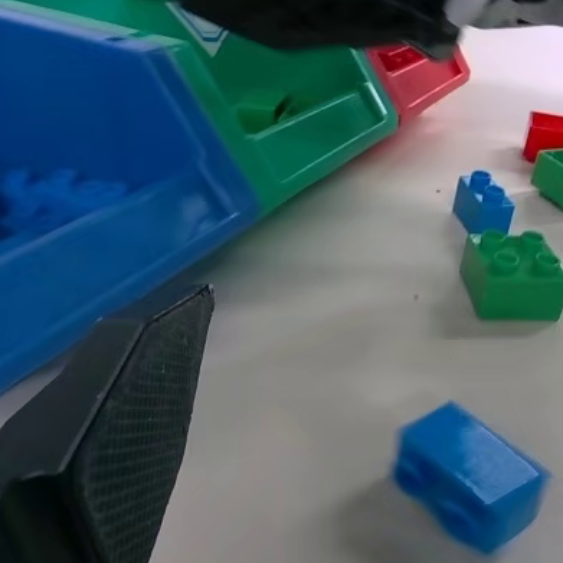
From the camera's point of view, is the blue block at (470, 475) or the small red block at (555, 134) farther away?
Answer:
the small red block
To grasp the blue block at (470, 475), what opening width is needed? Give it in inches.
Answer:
about 1.0 in
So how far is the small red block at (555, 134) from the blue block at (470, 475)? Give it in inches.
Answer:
about 9.9 in
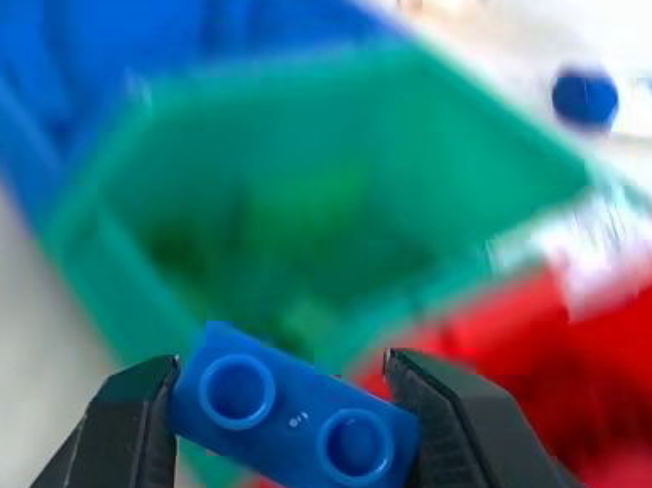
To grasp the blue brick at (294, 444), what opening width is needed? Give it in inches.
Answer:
about 0.6 in
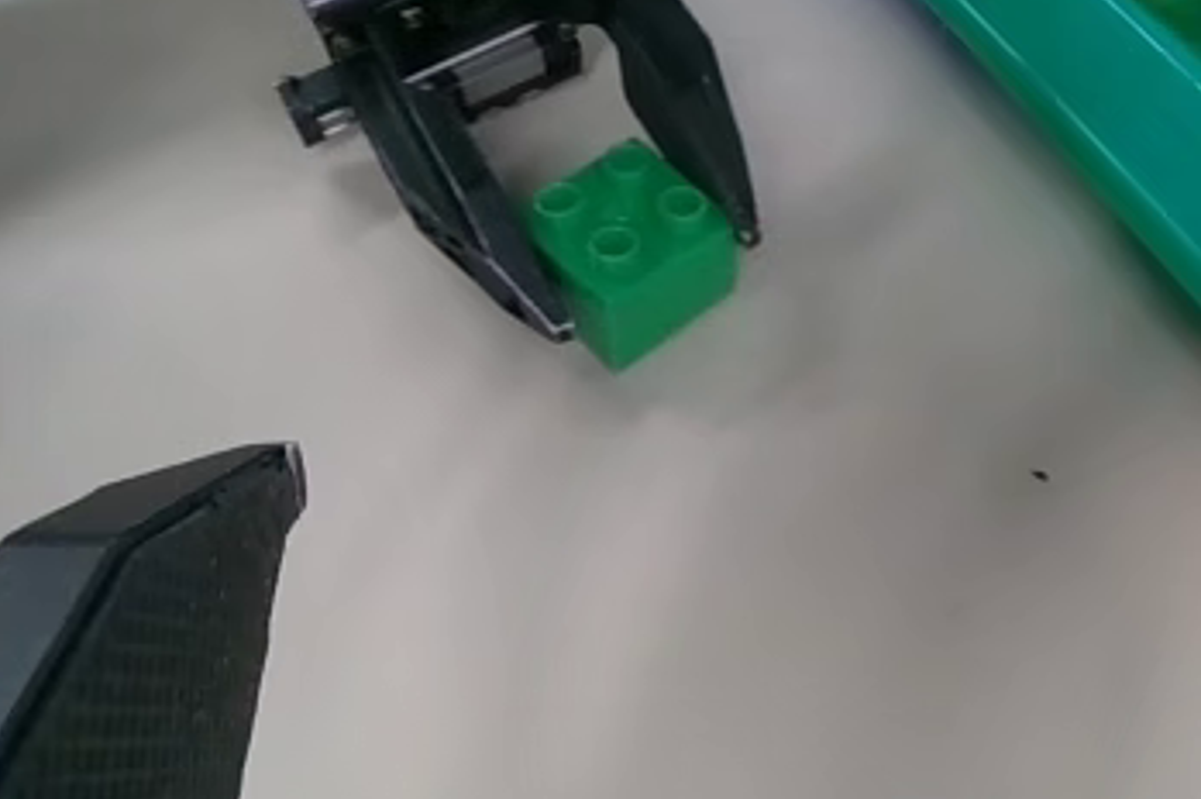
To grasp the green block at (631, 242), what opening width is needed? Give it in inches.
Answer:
about 1.2 in
